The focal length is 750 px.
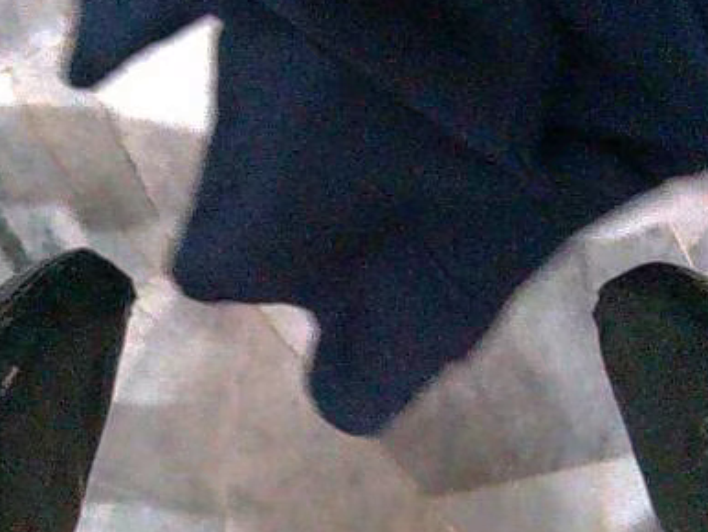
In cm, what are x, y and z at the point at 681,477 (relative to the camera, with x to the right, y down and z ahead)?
(3.7, 2.4, 8.7)

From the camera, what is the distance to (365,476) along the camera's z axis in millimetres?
812

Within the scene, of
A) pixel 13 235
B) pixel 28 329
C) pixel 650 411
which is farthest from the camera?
pixel 13 235

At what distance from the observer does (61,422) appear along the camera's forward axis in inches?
3.07

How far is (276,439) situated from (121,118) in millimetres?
380

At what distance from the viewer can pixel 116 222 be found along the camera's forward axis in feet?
2.50

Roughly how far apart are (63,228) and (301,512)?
0.39 m

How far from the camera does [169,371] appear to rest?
0.76 m

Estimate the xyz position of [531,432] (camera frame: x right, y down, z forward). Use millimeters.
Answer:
(207, 196, 885)

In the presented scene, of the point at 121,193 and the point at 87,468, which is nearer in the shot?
the point at 87,468

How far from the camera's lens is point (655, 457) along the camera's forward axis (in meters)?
0.09

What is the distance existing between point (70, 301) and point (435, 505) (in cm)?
80.5

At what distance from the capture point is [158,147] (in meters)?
0.79

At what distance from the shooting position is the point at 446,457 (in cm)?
84.6

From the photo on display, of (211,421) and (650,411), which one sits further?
(211,421)

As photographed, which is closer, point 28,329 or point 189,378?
point 28,329

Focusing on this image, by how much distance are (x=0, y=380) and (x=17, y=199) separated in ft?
2.42

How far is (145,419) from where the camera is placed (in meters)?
0.74

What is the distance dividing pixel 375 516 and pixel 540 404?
24.1 centimetres

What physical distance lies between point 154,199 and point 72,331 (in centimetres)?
72.6

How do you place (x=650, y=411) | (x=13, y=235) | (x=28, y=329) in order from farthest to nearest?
(x=13, y=235)
(x=650, y=411)
(x=28, y=329)

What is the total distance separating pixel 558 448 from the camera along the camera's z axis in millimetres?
893

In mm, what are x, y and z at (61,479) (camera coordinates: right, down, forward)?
(-32, 24, 80)
